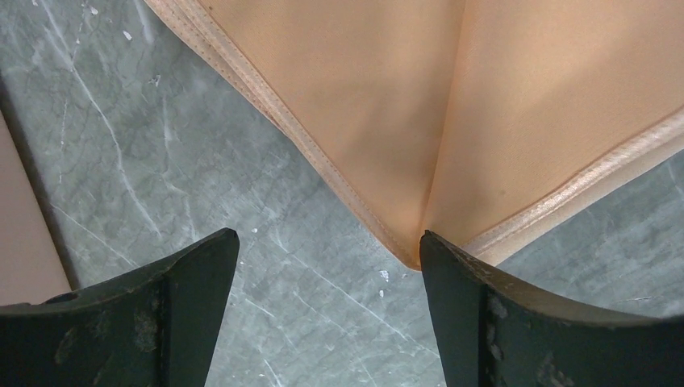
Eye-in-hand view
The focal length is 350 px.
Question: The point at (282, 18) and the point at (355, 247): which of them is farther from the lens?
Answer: the point at (355, 247)

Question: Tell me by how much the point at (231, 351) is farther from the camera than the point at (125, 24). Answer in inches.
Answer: 3.4 inches

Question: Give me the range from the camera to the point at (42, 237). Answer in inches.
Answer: 7.7 inches

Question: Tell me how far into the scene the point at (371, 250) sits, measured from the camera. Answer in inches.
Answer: 7.0 inches

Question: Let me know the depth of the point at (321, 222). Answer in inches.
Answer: 6.9 inches

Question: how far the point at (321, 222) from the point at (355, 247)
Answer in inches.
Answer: 0.9 inches

